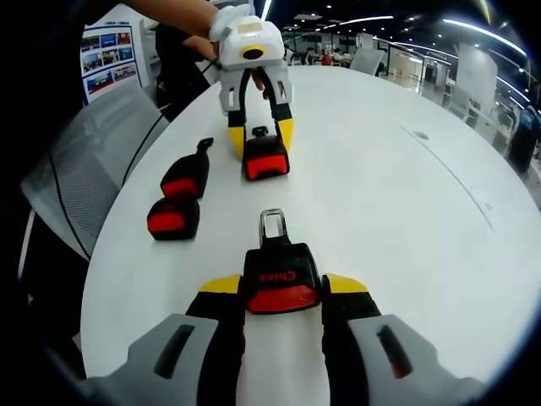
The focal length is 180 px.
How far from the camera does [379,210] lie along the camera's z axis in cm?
16.6

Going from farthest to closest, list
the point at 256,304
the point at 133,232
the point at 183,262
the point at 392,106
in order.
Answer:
the point at 392,106, the point at 133,232, the point at 183,262, the point at 256,304

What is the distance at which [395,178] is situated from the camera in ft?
0.66

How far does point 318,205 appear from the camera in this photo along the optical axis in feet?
0.58

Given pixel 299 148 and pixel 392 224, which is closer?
pixel 392 224

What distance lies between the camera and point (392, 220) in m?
0.16

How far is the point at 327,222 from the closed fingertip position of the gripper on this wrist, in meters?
0.07

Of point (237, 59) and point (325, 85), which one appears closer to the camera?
point (237, 59)

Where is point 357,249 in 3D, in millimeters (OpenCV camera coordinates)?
(71, 43, 140)

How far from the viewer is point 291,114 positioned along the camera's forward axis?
8.69 inches

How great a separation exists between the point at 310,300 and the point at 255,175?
0.465 feet

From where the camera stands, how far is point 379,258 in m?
0.13

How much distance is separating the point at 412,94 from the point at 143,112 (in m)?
1.17

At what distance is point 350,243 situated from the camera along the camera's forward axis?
0.14 metres

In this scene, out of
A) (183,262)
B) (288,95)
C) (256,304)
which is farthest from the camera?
(288,95)

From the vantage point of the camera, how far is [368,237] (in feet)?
0.48

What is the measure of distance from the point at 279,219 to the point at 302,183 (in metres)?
0.06

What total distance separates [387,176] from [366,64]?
164.6 centimetres

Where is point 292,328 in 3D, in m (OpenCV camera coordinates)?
(0.011, 0.091, 0.101)

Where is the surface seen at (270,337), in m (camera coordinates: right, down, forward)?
(-0.004, 0.096, 0.097)

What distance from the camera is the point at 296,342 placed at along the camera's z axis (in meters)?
0.09

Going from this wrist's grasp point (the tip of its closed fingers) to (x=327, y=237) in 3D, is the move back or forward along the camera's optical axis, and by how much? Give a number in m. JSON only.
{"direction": "forward", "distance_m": 0.026}

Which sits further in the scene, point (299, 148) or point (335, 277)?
point (299, 148)

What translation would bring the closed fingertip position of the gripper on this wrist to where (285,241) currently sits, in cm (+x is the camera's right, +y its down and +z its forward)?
(0.3, -3.0, 0.8)

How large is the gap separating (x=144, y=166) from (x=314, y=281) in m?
0.36

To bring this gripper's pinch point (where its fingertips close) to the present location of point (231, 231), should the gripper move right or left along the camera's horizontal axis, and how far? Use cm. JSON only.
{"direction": "left", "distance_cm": 4.7}

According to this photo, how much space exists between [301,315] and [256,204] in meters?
0.12
